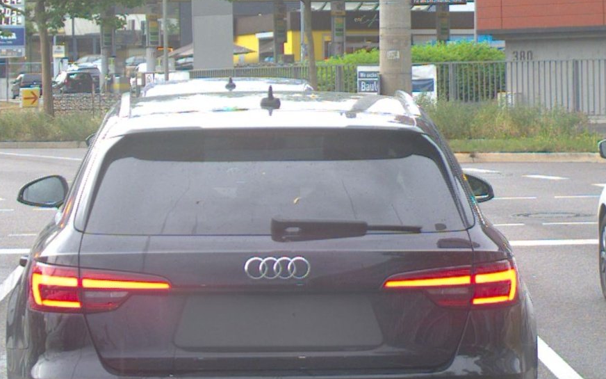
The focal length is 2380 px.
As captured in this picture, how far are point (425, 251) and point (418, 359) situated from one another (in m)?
0.37

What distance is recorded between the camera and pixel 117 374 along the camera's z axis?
7.31 m

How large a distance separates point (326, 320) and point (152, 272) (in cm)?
55

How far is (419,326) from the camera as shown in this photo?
24.0 ft

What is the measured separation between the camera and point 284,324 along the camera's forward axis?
24.1 ft

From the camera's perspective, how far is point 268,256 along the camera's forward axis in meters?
7.35

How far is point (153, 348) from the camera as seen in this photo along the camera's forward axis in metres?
7.34

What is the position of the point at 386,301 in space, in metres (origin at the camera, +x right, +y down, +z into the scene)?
(0.26, 0.34, 7.34)

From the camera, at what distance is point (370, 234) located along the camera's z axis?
7.33m

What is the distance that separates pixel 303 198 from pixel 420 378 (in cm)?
65

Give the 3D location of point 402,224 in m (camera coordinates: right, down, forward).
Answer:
(0.31, 0.11, 7.32)

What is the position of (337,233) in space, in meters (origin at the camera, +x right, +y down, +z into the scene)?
(0.11, 0.14, 7.39)

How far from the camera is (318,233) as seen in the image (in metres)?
7.31

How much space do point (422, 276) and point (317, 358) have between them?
41 cm

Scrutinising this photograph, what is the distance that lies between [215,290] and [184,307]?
0.36 ft

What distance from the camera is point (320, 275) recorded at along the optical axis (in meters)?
7.30

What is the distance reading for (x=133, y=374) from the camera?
7.29m

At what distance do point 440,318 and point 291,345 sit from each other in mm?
464
